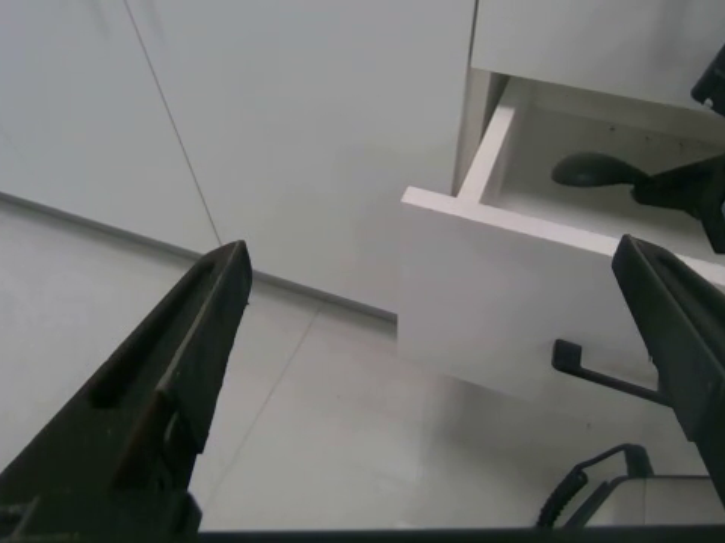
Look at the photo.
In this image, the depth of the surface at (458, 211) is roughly 32.7 centimeters.
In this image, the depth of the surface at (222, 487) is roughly 72.1 centimeters.
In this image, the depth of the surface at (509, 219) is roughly 32.3 centimeters.
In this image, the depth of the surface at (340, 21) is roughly 46.1 centimeters.
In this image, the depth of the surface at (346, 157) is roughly 57.9 centimeters.
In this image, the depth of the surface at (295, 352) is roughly 84.0 centimeters.
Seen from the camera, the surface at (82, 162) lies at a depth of 78.2 centimeters.
